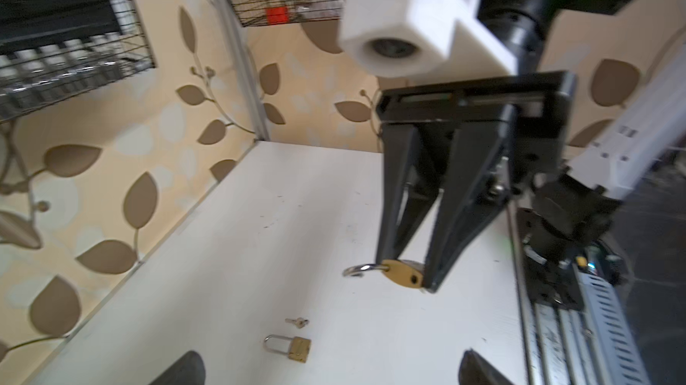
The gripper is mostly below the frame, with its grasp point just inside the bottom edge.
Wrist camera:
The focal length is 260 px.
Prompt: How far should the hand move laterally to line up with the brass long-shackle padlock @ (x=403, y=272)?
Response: Looks like 4.0 cm to the right.

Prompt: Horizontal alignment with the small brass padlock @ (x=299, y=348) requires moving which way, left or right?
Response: The answer is left.

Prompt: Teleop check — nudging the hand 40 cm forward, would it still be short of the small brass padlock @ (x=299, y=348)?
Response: no

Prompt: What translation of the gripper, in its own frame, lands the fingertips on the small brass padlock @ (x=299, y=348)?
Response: Go 4.7 cm to the left, 24.4 cm down and 20.1 cm forward.

